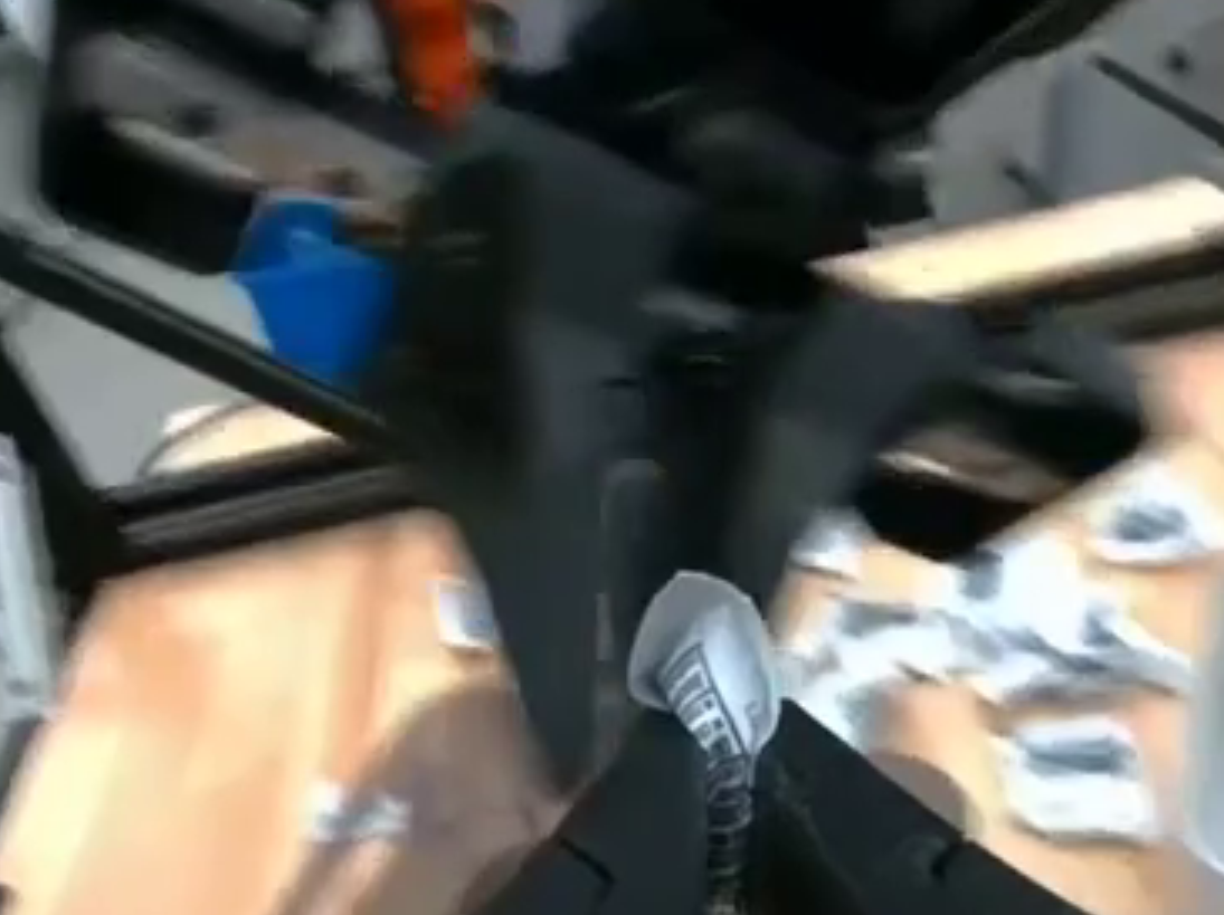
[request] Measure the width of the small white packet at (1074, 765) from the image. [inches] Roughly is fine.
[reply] 2 inches
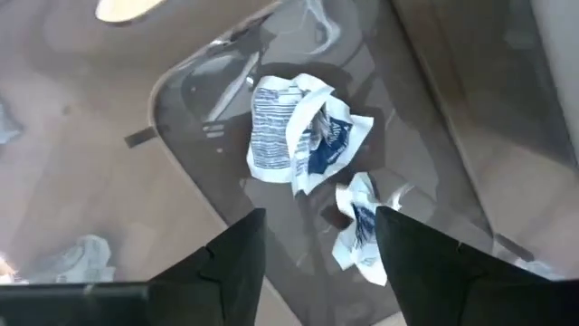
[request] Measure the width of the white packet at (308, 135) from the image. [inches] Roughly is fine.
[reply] 2 inches
